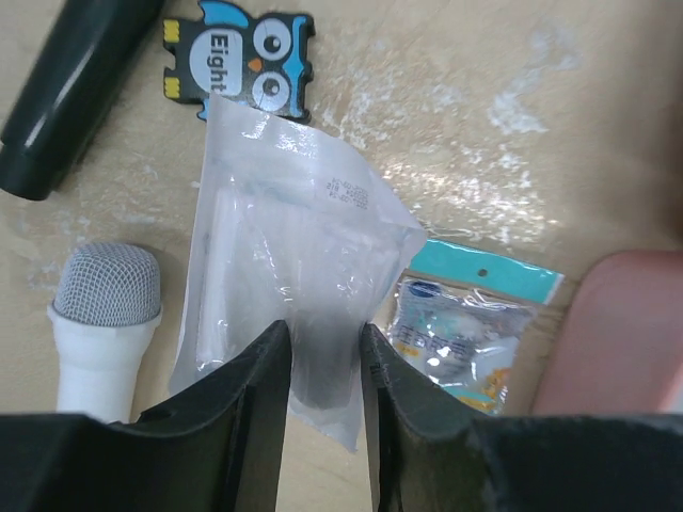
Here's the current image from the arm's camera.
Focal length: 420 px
Judging by depth only, is the spot at [41, 399] nearer to the viewer than the spot at [221, 432]?
no
Which one is deeper in the image, the table at [480, 86] or the spot at [607, 410]?
the table at [480, 86]
What depth would a depth sensor at the camera report for the spot at [539, 79]? No need to be exact.
approximately 0.21 m
Tell me the distance from the viewpoint to the spot at [130, 222]. No need to be exact.
approximately 0.22 m
